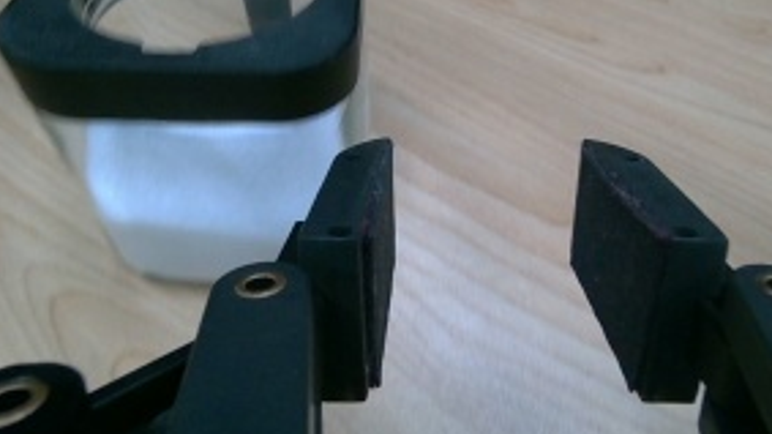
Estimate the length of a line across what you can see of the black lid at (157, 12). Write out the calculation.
Real size ≈ 7.1 cm
Edges: (4, 12), (358, 12)
Apparent size = 358 - 4 = 354 px
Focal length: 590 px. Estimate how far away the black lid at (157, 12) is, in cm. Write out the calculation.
Distance from the camera = focal length × real size / apparent size = 590 × 7.1 / 354 = 11.8 cm
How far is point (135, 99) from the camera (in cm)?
11.6
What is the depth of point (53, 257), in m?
0.173
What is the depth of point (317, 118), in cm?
12.6
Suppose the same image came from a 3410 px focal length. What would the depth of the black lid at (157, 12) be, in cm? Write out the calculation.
Distance from the camera = focal length × real size / apparent size = 3410 × 7.1 / 354 = 68.4 cm
